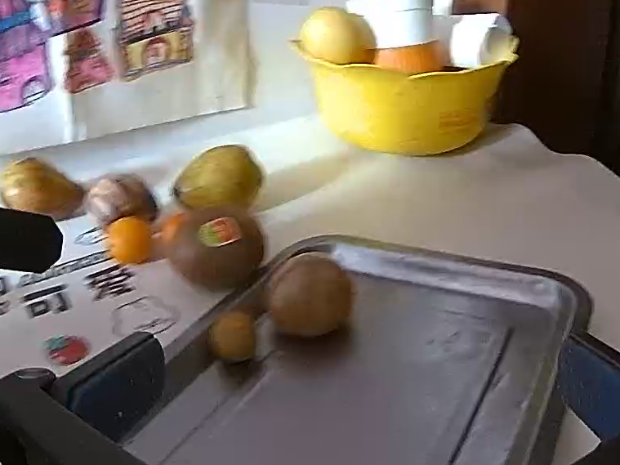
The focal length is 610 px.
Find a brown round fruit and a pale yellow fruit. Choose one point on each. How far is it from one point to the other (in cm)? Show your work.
Brown round fruit: at (310, 292), depth ~ 33.0 cm
Pale yellow fruit: at (333, 34), depth ~ 51.1 cm
Offset in the image plane ~ 19.0 cm
Depth offset = 51.1 - 33.0 = 18.1 cm
Straight-line distance = sqrt(offset in the image plane**2 + depth offset**2) = sqrt(19.0**2 + 18.1**2) = 26.2 cm
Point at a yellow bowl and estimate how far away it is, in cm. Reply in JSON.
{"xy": [378, 109], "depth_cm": 52.7}
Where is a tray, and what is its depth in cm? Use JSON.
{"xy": [437, 400], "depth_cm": 29.0}
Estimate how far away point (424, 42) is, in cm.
54.4
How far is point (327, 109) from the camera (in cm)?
56.7
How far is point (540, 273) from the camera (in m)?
0.360
